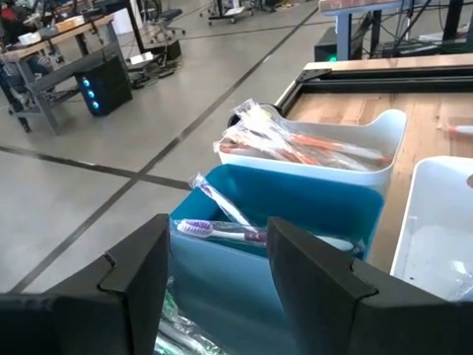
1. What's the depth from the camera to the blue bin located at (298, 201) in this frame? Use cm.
35.5 cm
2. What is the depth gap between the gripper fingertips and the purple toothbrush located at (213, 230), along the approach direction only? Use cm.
17.1 cm
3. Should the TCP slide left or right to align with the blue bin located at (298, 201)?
right
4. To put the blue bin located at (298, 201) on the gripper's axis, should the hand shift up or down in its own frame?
down
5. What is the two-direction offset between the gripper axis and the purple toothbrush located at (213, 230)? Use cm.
1.0 cm to the right; 9.2 cm down
